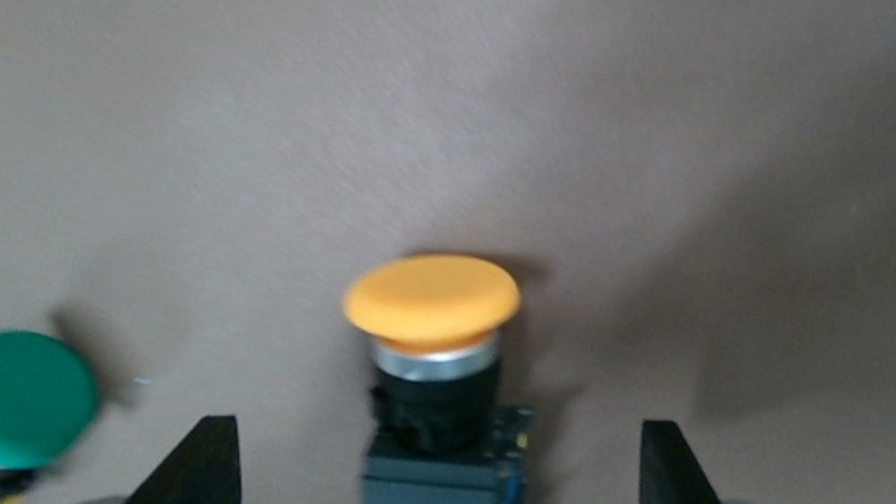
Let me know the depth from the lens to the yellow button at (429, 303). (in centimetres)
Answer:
The estimated depth of the yellow button at (429, 303) from the camera is 15 cm.
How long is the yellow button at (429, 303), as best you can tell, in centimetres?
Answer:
End to end, the yellow button at (429, 303) spans about 4 cm.
